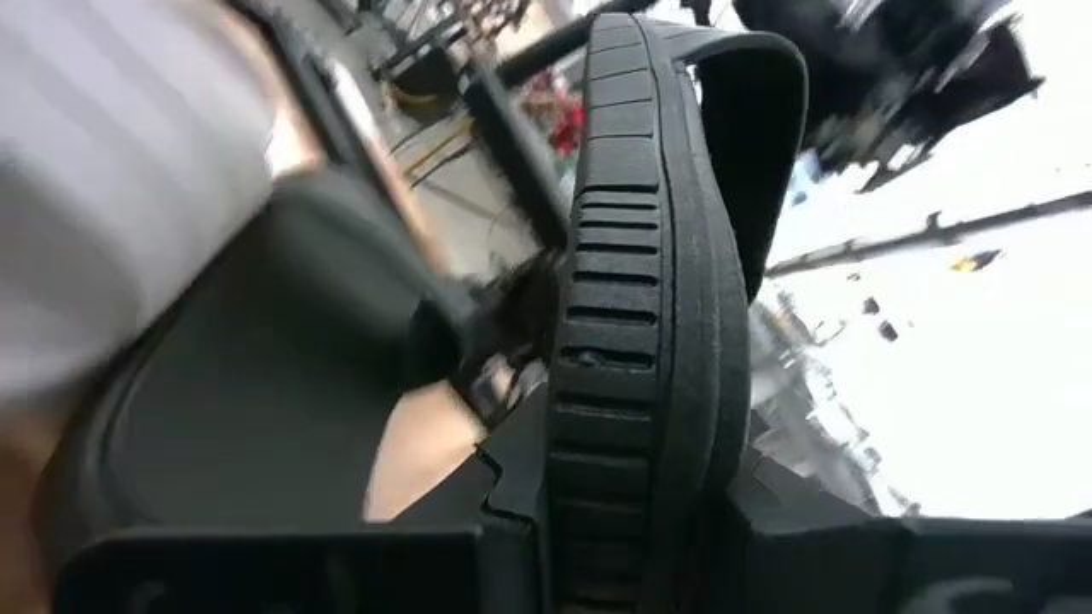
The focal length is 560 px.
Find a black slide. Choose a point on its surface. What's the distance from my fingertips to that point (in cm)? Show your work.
Where the fingertips would meet: pixel (602, 408), depth ≈ 11.0 cm
Black slide: pixel (650, 369), depth ≈ 7.1 cm
Forward = object depth − fingertip depth = 7.1 − 11.0 = -3.9 cm
Right of the fingertips ≈ 0.3 cm
Down from the fingertips ≈ -1.2 cm
Distance = √(forward² + right² + down²) = √((-3.9)² + 0.3² + (-1.2)²) = 4.1 cm
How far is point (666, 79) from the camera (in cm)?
10.1
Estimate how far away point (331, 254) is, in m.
0.300
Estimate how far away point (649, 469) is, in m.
0.069
